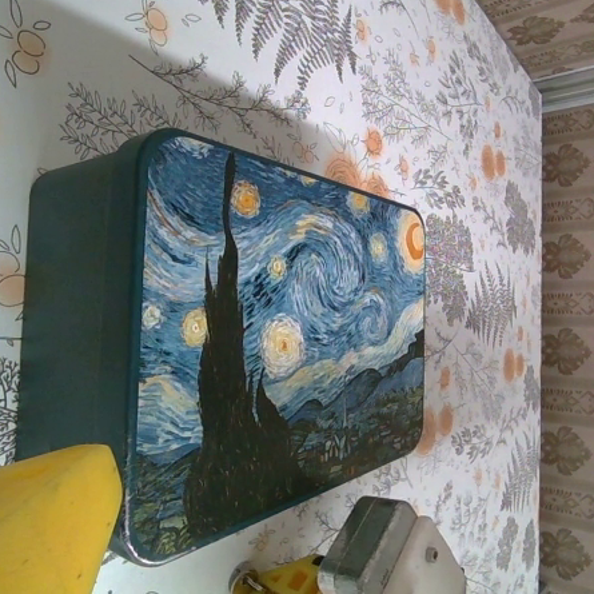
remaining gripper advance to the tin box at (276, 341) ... 9 cm
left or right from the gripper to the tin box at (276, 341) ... Left
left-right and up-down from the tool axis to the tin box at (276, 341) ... Left by 3 cm, down by 3 cm
